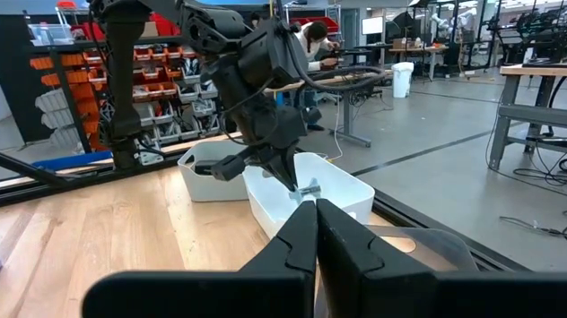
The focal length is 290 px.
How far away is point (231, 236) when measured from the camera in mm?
451

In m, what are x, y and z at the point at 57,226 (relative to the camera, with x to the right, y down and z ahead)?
(-0.403, 0.120, 0.517)

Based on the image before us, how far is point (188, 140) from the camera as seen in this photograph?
231.0 cm

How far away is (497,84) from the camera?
16.186ft

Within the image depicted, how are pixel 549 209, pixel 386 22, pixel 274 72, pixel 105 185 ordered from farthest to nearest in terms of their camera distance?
pixel 386 22 → pixel 549 209 → pixel 105 185 → pixel 274 72

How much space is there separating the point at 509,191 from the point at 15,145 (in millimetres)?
5149

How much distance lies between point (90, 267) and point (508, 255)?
1.805 m

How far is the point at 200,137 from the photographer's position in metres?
2.342

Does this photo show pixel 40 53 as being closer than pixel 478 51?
Yes

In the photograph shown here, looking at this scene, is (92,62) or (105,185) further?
(92,62)

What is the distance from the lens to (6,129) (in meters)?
3.542

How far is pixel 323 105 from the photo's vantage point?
462.0 cm

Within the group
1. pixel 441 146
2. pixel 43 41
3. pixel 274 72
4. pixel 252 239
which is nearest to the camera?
pixel 274 72

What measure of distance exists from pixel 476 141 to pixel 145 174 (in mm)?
3179

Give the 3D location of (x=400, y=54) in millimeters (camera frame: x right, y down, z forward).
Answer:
(2210, -1980, 5480)

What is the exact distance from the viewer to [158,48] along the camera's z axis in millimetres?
2083

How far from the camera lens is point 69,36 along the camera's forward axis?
7.450 feet

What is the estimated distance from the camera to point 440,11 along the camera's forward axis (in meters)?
5.177

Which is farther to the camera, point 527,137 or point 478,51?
point 478,51

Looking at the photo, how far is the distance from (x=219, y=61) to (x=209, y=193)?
25.6 centimetres

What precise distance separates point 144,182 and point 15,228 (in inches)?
9.12

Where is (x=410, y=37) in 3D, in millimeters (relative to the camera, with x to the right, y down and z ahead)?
(2321, -2230, 5301)

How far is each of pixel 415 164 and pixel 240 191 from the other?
93.22 inches
